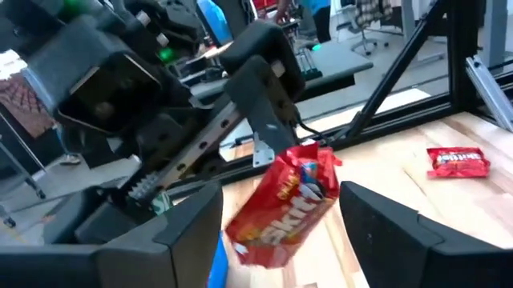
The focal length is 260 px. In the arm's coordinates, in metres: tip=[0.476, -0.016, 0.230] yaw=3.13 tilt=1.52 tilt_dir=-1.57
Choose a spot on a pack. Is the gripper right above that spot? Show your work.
Pack: at (286, 206)
Where the gripper would land: (282, 191)
Error right in the image ≈ 0.000 m
Error up in the image ≈ -0.008 m
Image right, in the arm's axes = (cos(yaw), sin(yaw)) = (cos(3.13), sin(3.13)) = (-1.000, 0.012)
Image up, in the arm's axes = (-sin(yaw), cos(yaw)) = (-0.012, -1.000)
Move = error right · image right + error up · image up = 0.000 · (-1.000, 0.012) + (-0.008) · (-0.012, -1.000) = (0.000, 0.008) m
Goal = tip + move = (0.476, -0.016) + (0.000, 0.008) = (0.476, -0.008) m
Length of the move = √(0.000² + 0.008²) = 0.008 m
Lined up (within 0.02 m)? 0.008 < 0.02, so yes
